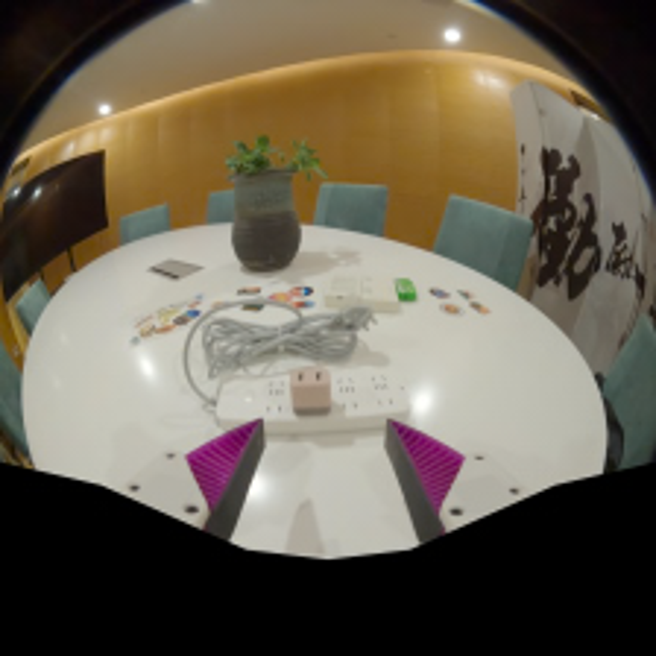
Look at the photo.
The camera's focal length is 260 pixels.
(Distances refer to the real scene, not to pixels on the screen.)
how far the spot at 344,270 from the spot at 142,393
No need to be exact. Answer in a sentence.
The direct distance between the spot at 344,270 and the spot at 142,393 works out to 573 millimeters.
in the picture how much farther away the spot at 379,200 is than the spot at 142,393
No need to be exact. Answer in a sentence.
The front-to-back separation from the spot at 142,393 back to the spot at 379,200 is 1008 millimeters.
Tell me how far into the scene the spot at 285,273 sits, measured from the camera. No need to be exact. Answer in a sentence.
The depth of the spot at 285,273 is 680 millimeters.
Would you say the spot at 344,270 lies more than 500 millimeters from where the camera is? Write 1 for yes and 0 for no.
1
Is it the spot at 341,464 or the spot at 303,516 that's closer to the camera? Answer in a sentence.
From the camera's viewpoint, the closer of the spot at 341,464 and the spot at 303,516 is the spot at 303,516.
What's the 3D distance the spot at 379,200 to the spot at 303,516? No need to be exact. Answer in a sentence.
As the crow flies, the spot at 379,200 to the spot at 303,516 is 1474 millimeters.
